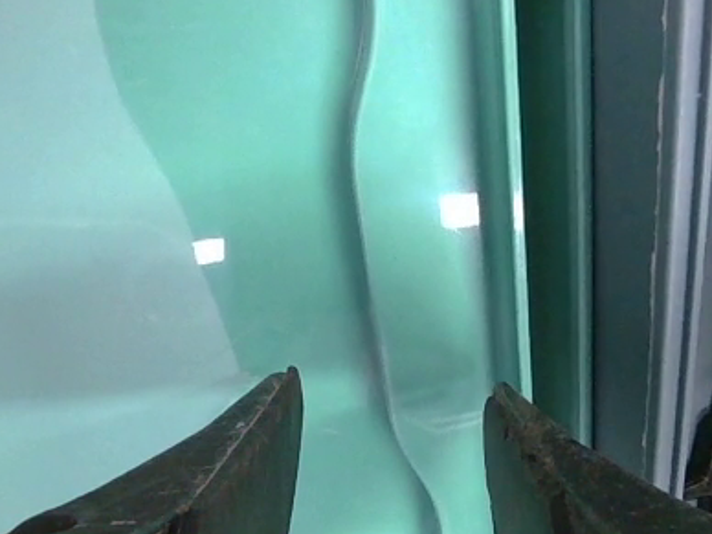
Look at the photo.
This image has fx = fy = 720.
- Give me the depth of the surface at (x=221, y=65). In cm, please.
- Close to 13.4 cm.
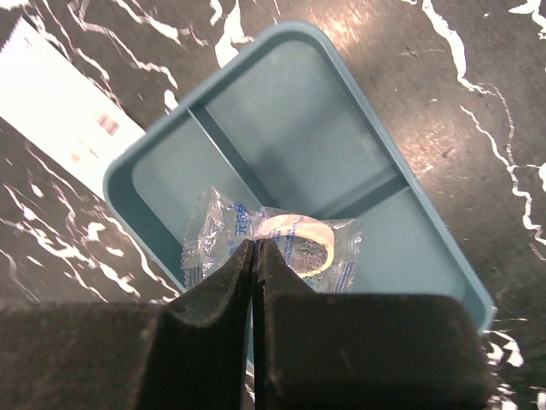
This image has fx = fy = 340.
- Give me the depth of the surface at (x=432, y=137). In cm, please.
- Close to 19.4 cm.
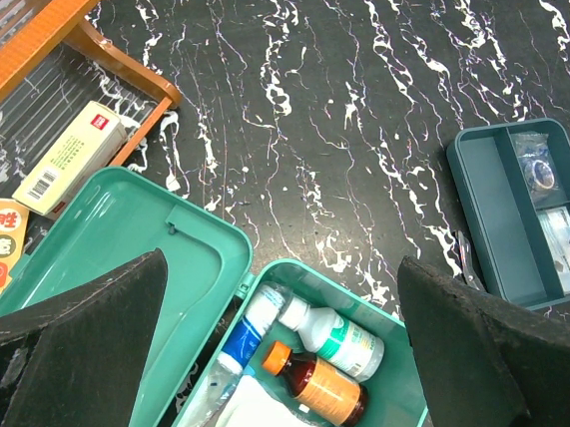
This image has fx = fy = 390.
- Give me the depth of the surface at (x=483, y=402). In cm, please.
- Close to 8.4 cm.
